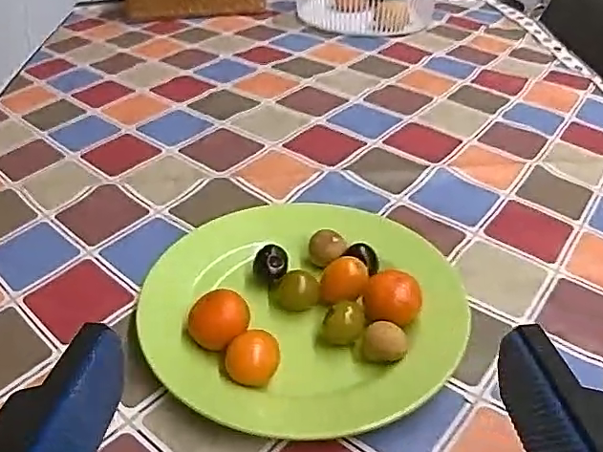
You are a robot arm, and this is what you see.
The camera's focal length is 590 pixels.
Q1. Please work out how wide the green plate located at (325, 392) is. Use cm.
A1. The green plate located at (325, 392): about 21.7 centimetres.

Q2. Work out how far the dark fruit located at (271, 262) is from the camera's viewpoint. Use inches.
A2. Close to 16.1 inches.

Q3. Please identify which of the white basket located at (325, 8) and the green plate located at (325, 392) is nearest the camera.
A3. The green plate is closer to the camera.

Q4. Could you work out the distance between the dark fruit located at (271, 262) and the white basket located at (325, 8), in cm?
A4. ~60.2 centimetres

